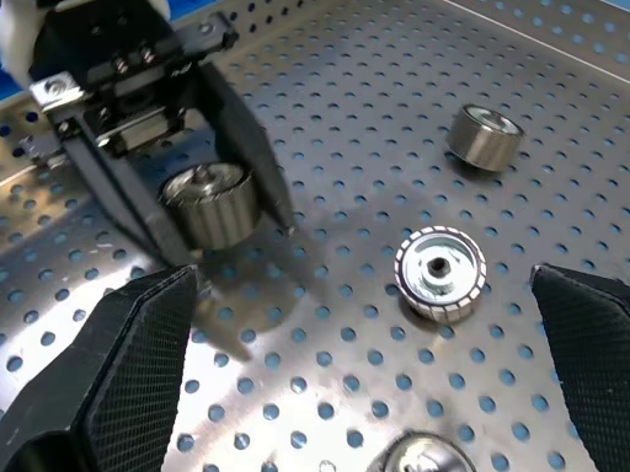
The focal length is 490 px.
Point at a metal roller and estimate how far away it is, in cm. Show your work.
Position in the image: (484, 139)
Edges: (454, 123), (513, 153)
Size in pixels = √((513 - 454)² + (153 - 123)²) = 66 px
Actual size ≈ 3.5 cm
Distance from the camera = focal length · actual size / size in pixels = 490 · 3.5 / 66 = 26.0 cm
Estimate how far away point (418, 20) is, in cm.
36.2
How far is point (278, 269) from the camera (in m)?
0.231
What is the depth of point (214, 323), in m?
0.214
